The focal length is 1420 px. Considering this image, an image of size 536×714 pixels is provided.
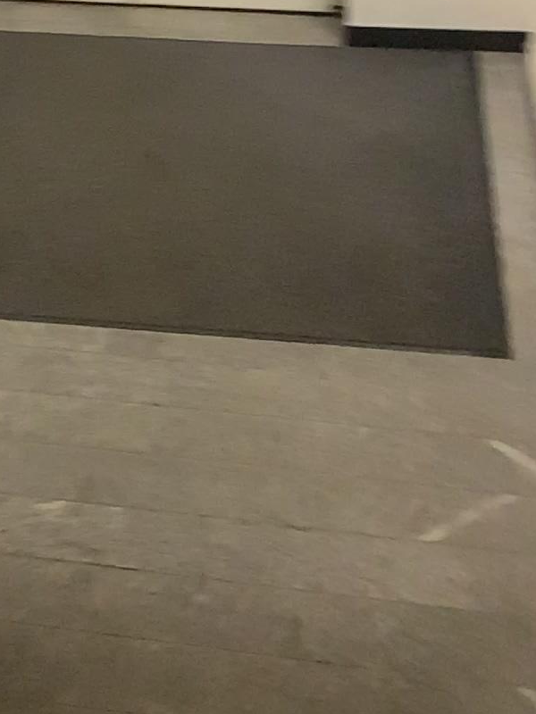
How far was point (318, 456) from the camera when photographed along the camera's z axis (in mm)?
3827

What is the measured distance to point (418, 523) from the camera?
3649mm

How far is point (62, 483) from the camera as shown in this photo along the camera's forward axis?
3695mm

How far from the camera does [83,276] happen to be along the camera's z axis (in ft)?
14.5

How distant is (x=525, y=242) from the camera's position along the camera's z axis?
15.3ft

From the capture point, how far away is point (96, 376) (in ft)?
13.3

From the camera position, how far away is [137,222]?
4679 mm

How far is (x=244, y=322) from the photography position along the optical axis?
4250mm

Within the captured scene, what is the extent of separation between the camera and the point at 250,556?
11.6 ft
